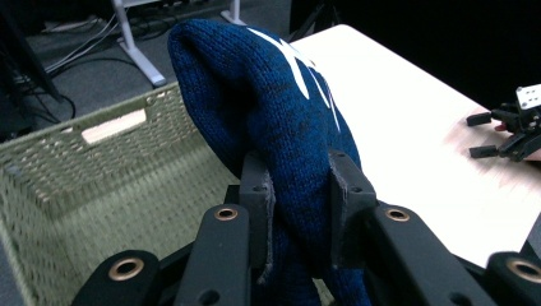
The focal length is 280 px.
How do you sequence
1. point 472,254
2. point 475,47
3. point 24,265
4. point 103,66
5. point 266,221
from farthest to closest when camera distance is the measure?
point 103,66 → point 475,47 → point 472,254 → point 24,265 → point 266,221

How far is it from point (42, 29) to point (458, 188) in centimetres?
224.3

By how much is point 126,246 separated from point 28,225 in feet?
0.343

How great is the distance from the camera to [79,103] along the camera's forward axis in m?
1.394

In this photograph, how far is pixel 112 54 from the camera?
1.650 m

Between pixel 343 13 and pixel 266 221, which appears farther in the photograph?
pixel 343 13

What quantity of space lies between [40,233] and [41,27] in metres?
1.962

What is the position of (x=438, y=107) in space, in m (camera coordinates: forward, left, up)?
(0.610, -0.371, 0.101)

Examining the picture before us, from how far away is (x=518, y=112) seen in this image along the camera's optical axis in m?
0.511

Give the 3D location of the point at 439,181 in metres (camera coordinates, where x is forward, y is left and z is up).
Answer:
(0.484, -0.297, -0.050)

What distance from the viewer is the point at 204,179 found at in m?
0.426

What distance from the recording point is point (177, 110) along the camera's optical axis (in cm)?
41.6

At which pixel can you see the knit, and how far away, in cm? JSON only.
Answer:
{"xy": [300, 191], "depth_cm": 8.8}

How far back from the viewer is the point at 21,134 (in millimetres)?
1169

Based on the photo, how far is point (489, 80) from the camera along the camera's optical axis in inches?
41.41

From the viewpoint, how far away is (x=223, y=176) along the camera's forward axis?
1.416ft

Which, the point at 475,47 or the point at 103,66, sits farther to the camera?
the point at 103,66

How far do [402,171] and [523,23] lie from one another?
882 mm
